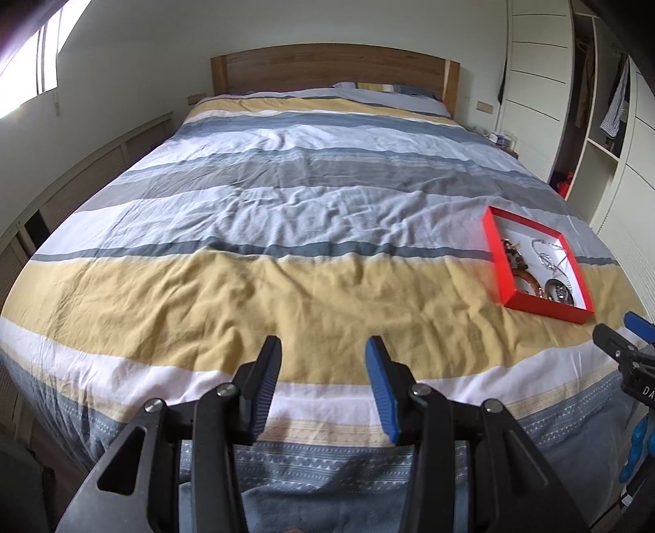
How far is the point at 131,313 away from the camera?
0.253 metres

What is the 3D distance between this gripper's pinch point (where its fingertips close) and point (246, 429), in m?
0.072

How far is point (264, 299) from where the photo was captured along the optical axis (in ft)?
0.916

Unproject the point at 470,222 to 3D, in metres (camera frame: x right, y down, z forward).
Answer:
(0.277, -0.102, 0.412)

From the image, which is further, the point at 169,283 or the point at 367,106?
the point at 367,106

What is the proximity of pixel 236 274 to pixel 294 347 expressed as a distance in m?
0.129

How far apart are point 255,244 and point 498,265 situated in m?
0.366

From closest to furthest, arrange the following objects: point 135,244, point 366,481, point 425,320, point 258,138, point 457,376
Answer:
point 366,481
point 457,376
point 425,320
point 135,244
point 258,138

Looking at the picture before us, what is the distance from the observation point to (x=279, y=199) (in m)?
0.435

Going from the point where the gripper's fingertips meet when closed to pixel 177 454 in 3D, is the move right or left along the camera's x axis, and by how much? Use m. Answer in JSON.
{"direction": "left", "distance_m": 0.046}

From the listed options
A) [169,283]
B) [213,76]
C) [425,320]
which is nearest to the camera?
[425,320]

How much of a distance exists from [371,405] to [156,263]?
34.4 cm

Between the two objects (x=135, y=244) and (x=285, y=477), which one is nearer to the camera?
(x=285, y=477)

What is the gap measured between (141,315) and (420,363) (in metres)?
0.327

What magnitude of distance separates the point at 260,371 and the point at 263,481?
0.454ft

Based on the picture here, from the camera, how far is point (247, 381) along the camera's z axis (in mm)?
81

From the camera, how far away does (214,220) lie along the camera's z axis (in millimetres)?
389

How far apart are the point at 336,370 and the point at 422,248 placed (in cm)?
22.8

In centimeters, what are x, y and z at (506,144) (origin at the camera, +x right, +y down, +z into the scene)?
(143.5, -104.2, 139.3)

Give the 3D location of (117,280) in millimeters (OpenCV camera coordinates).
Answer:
(-319, 6, 292)

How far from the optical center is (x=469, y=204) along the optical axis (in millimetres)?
446

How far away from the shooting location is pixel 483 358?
8.88 inches

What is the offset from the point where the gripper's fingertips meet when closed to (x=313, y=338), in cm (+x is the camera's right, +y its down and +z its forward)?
(-1.0, 2.5, 10.9)

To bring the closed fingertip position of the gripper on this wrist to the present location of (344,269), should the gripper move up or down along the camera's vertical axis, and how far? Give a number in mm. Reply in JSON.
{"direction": "up", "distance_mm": 44}

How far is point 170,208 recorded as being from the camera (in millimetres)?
424

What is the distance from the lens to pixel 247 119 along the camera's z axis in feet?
3.410

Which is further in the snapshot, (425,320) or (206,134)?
(206,134)
